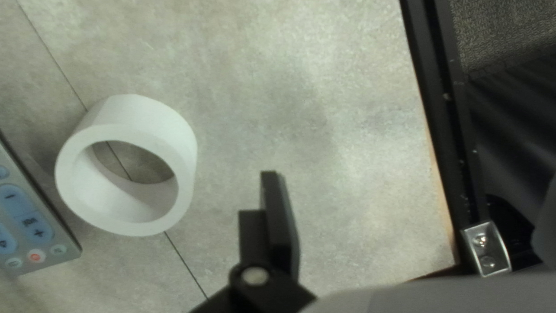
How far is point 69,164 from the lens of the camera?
211 millimetres

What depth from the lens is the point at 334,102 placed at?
254 millimetres

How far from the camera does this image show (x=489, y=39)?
1.15m

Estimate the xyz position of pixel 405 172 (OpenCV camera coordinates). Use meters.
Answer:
(0.074, 0.010, 0.279)

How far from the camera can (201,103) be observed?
0.25 meters

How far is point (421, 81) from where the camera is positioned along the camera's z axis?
0.26 m

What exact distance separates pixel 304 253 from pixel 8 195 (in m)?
0.18

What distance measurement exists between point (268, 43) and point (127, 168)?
104 millimetres

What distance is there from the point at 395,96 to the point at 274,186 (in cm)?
14.1

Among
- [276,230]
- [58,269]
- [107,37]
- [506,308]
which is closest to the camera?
[506,308]

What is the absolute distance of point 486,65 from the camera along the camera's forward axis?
117.0 cm

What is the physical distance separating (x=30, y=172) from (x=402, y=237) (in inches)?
8.96

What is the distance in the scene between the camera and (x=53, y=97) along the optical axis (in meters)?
0.24

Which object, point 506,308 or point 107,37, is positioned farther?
point 107,37

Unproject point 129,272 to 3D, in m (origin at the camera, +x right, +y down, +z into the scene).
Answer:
(-0.097, 0.076, 0.293)

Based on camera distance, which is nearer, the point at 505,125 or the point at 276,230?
the point at 276,230

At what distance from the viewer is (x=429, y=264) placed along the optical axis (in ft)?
1.03
